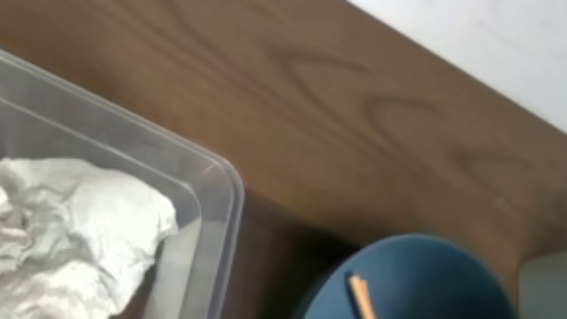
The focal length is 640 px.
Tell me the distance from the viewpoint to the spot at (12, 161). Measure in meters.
0.356 meters.
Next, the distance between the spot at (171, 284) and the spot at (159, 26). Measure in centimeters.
22.2 centimeters.
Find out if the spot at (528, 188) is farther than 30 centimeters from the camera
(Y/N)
Y.
